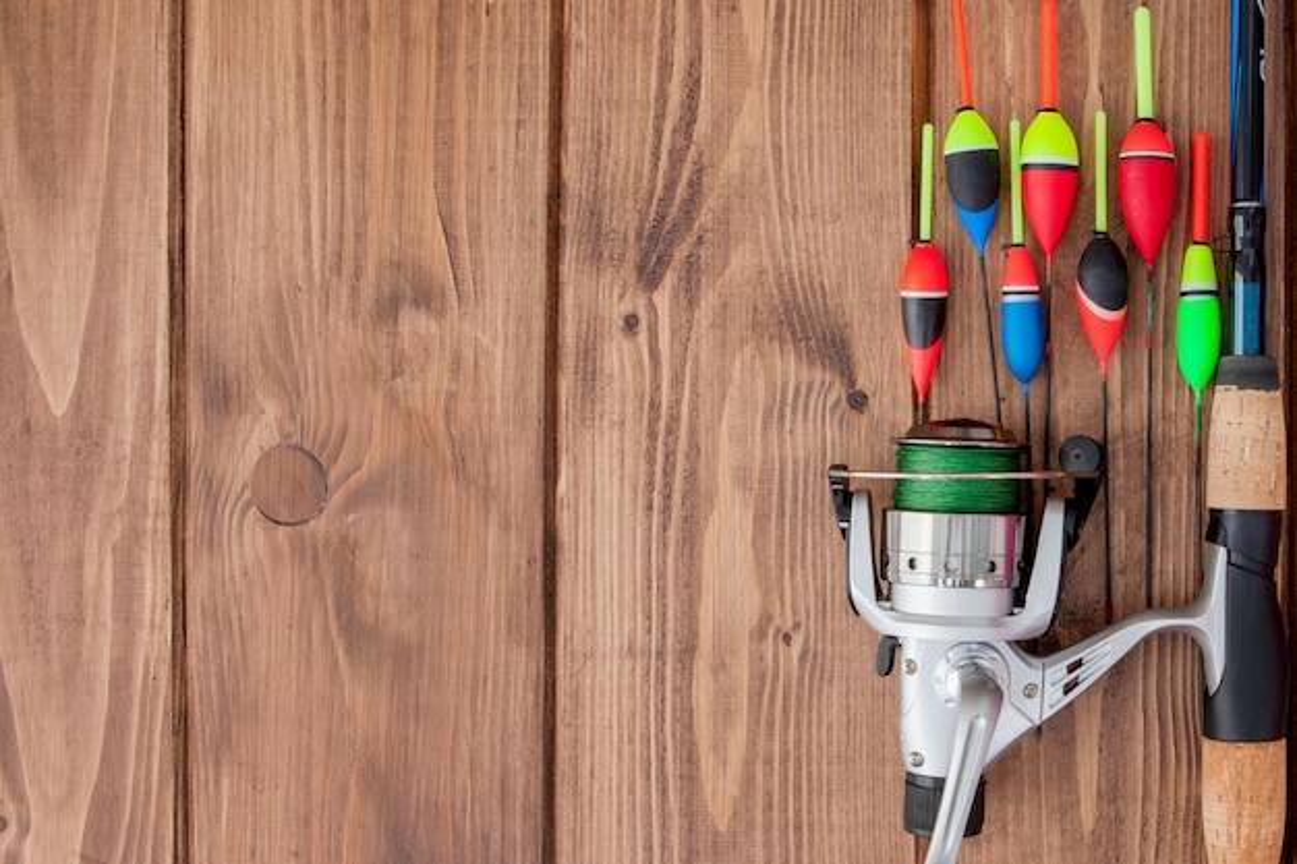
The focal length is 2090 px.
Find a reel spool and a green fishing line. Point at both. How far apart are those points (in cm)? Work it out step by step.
Reel spool: at (956, 521), depth: about 69.4 cm
Green fishing line: at (958, 487), depth: about 70.0 cm
Difference across the image: about 1.1 cm
Depth difference = 70.0 - 69.4 = 0.6 cm
Straight-line distance = sqrt(difference across the image^2 + depth difference^2) = sqrt(1.1^2 + 0.6^2) = 1.3 cm
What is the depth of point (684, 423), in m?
0.753
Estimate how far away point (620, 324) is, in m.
0.756
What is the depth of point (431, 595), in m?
0.759
